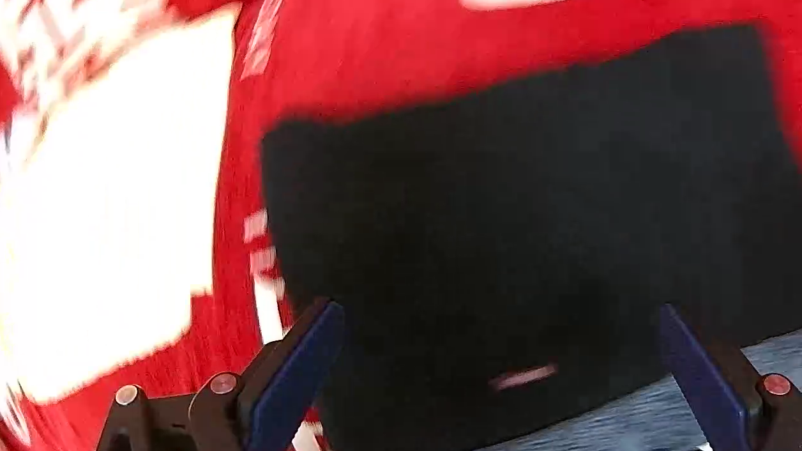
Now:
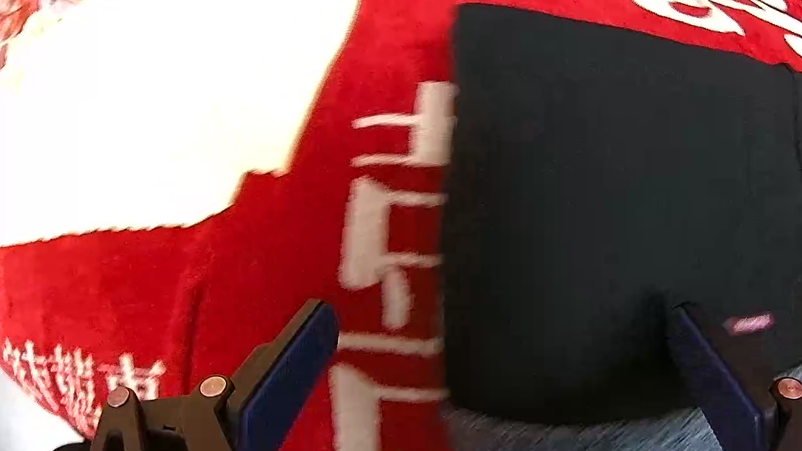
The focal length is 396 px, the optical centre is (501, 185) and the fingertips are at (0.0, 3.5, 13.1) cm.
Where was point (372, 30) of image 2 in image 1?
[241, 137]
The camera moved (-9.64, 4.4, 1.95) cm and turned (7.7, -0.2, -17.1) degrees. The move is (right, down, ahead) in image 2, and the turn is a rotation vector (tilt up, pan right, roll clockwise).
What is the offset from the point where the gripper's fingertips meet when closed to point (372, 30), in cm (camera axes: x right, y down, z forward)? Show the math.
In image 1: (241, 137)
Lens distortion: too large to triangulate
Depth by eye ~ 24.0 cm
Right of the camera ~ -8.6 cm
Down from the camera ~ -10.3 cm
Offset = (right, down, depth) - fingertips = (-8.6, -10.3, 24.0) - (0.0, 3.5, 13.1) = (-8.6, -13.8, 10.9) cm
Would closing now pinch that exact spot? no
